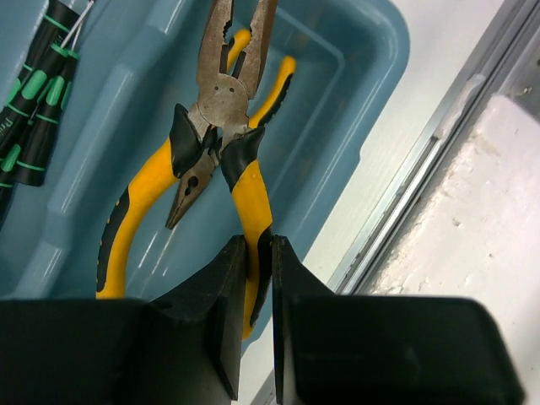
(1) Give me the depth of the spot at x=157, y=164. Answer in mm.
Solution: 127 millimeters.
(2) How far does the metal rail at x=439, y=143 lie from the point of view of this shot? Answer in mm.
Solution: 309 millimeters.
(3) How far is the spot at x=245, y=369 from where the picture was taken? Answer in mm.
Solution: 316 millimeters.
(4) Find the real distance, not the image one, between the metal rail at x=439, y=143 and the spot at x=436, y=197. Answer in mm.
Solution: 51 millimeters.
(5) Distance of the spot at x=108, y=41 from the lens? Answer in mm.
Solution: 230 millimeters.
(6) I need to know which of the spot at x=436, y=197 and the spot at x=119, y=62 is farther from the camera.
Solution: The spot at x=436, y=197.
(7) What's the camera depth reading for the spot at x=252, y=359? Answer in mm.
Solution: 315 millimeters.
